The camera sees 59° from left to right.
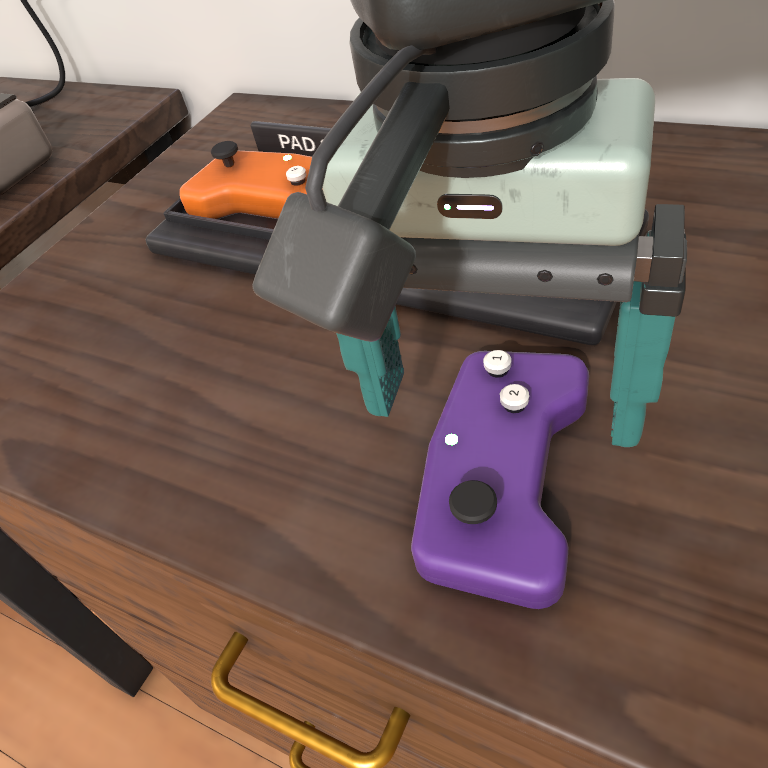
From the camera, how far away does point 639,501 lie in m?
0.316

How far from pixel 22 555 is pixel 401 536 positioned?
55.4 cm

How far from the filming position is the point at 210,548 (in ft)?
1.103

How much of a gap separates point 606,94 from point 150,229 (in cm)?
43.2

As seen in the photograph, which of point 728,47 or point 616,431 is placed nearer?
point 616,431

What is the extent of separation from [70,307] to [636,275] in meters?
0.414

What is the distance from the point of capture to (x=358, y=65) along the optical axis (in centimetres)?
18.0

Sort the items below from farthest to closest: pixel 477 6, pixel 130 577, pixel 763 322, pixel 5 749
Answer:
pixel 5 749 → pixel 130 577 → pixel 763 322 → pixel 477 6

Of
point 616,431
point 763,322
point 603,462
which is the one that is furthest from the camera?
point 763,322

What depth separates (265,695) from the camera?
54.3cm

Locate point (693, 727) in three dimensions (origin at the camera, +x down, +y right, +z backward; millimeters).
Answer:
(126, 114, -251)

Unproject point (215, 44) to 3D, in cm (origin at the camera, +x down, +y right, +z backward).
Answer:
(-33.5, -16.6, -67.3)

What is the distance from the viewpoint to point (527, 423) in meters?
0.326

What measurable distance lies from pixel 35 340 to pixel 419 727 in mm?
355

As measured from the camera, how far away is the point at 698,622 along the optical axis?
275 mm

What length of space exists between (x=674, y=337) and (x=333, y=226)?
0.297 metres

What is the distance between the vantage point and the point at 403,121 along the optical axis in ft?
0.526

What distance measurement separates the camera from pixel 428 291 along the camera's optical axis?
416 mm

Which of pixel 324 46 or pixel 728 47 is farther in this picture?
pixel 324 46

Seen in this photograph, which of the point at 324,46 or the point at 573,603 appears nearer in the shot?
the point at 573,603

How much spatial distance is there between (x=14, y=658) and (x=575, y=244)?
3.567 ft

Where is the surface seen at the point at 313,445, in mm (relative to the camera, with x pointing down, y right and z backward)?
(33, -38, -370)

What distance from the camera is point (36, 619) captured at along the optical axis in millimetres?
745
